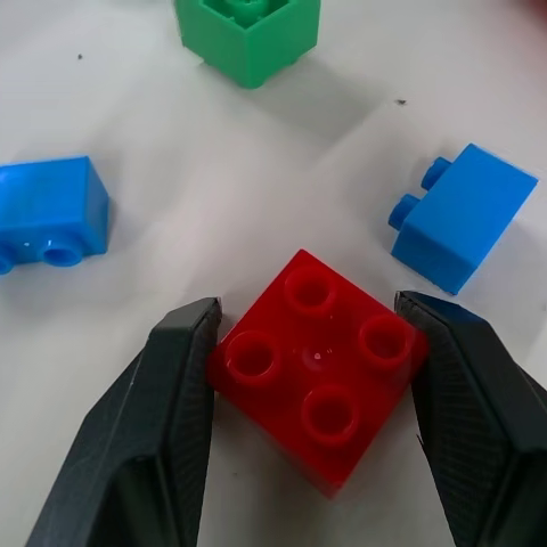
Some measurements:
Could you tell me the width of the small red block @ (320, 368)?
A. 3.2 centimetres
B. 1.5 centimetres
A.
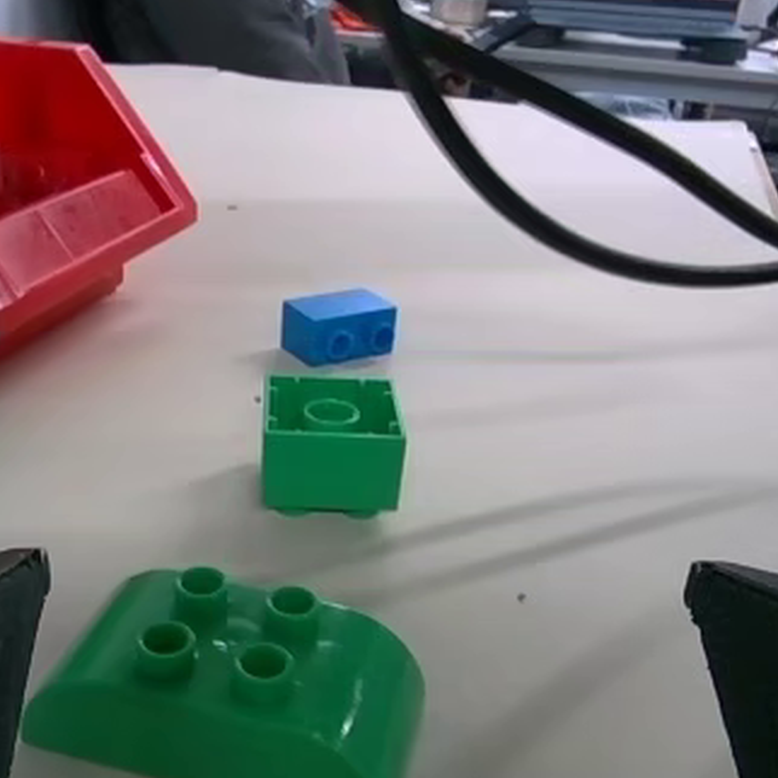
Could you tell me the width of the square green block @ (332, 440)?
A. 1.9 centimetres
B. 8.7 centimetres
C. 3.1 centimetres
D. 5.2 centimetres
C.
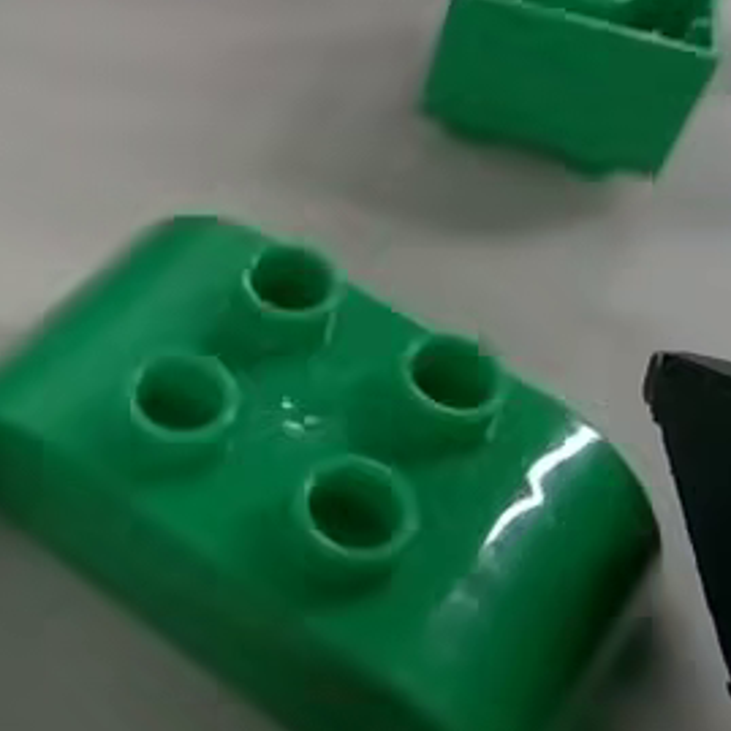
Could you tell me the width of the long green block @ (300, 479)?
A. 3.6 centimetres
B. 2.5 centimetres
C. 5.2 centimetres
A.
